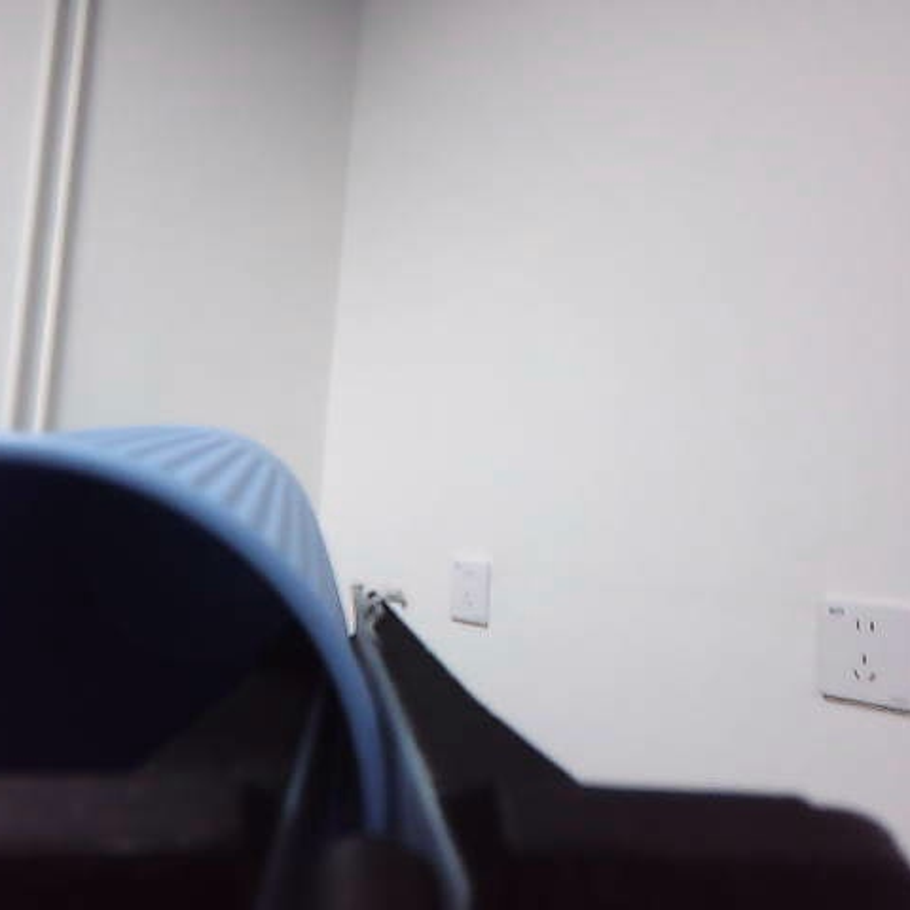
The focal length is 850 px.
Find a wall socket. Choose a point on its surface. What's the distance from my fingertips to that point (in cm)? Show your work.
Where the fingertips would meet: at (355, 617), depth: about 13.4 cm
Wall socket: at (867, 655), depth: about 77.8 cm
Ahead = object depth - fingertip depth = 77.8 - 13.4 = 64.4 cm
Right of the fingertips: about 46.3 cm
Down from the fingertips: about 15.8 cm
Total distance = sqrt(ahead^2 + right^2 + down^2) = sqrt(64.4^2 + 46.3^2 + 15.8^2) = 80.9 cm
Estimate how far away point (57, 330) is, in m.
1.229
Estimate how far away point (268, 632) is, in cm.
19.0
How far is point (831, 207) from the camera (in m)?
0.851
